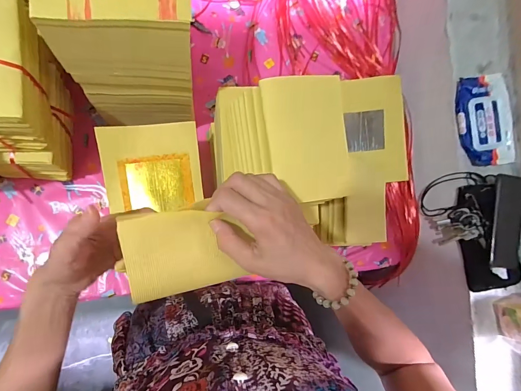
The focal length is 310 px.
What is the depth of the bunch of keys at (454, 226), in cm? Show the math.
Opposite edges: (430, 228), (481, 218)
Real size ≈ 10.5 cm
Apparent size = √((481 − 430)² + (228 − 218)²) = 52 px
Depth = focal length × real size ÷ apparent size = 310 × 10.5 ÷ 52 = 62.6 cm
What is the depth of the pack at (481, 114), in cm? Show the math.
Opposite edges: (479, 76), (490, 165)
Real size ≈ 17.2 cm
Apparent size = √((490 − 479)² + (165 − 76)²) = 90 px
Depth = focal length × real size ÷ apparent size = 310 × 17.2 ÷ 90 = 59.2 cm
